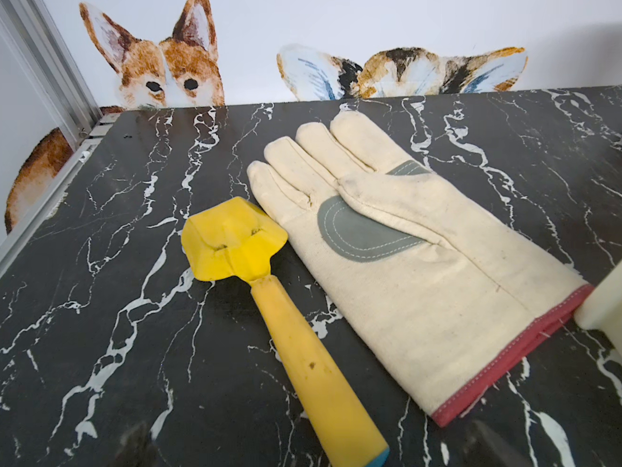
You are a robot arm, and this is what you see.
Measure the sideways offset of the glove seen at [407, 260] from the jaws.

Best guess: 6.4 cm to the right.

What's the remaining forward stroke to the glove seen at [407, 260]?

12.7 cm more.

